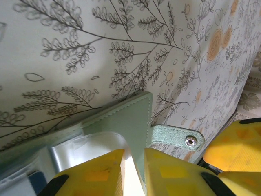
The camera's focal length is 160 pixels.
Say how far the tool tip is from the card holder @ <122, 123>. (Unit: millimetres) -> 24
